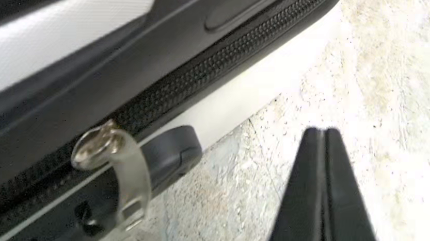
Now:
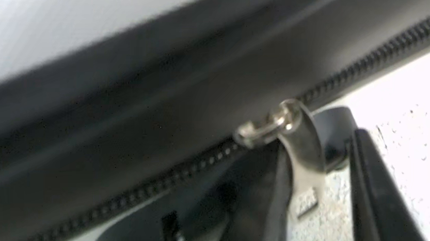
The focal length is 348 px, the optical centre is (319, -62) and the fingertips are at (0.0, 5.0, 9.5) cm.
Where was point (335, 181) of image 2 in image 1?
[213, 169]
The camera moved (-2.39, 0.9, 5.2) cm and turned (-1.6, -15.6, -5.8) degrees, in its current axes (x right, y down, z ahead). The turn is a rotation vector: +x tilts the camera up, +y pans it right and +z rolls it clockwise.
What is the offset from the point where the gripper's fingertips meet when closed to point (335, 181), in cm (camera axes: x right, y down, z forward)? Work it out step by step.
In image 1: (213, 169)
Lens distortion: small
Without the rotation = (213, 169) rotated by (1.6, 15.6, 5.8) degrees = (291, 138)
Disparity in x = 291 - 335 = -44 px
Pixels from centre = 291 - 319 = -28 px
Depth = (focal length * move right - pixels from centre * move ahead) / disparity = (348 * (-2.39) - (-28) * 5.2) / (-44) = (-831.72 - (-145.6)) / (-44) = -686.12 / (-44) = 15.6 cm
Right of the camera ~ 0.7 cm
Down from the camera ~ 10.2 cm
From the fingertips = (right, down, depth) - fingertips = (0.7, 10.2, 15.6) - (0.0, 5.0, 9.5) = (0.7, 5.2, 6.1) cm
If I closed now, would that point be between the fingertips? no
